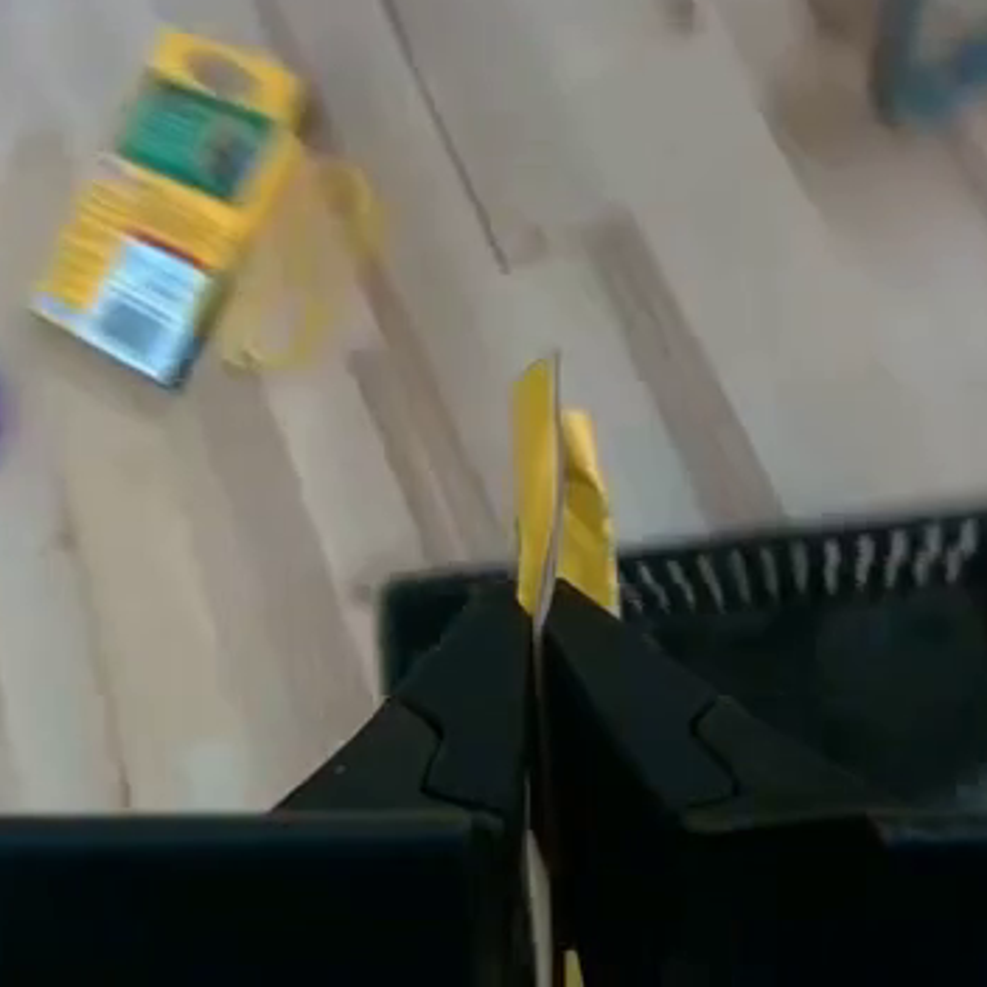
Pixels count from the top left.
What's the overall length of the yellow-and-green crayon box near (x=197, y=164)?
It's 0.116 metres long.
